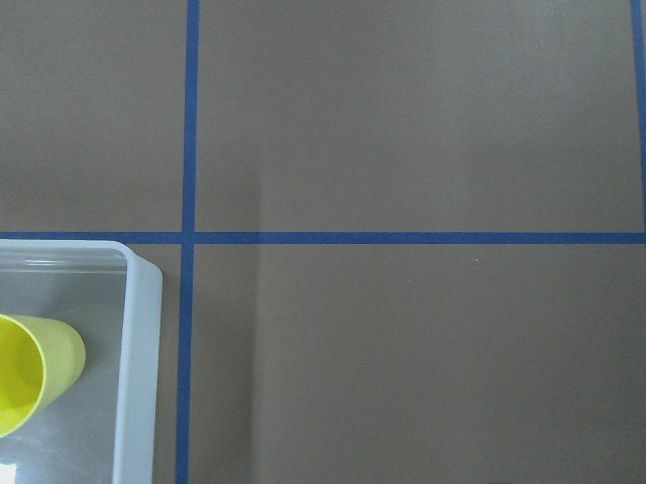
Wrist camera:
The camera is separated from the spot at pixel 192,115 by 15.4 inches.
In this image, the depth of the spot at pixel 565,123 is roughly 16.4 inches.
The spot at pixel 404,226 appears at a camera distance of 15.6 inches.
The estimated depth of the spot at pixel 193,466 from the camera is 14.5 inches.
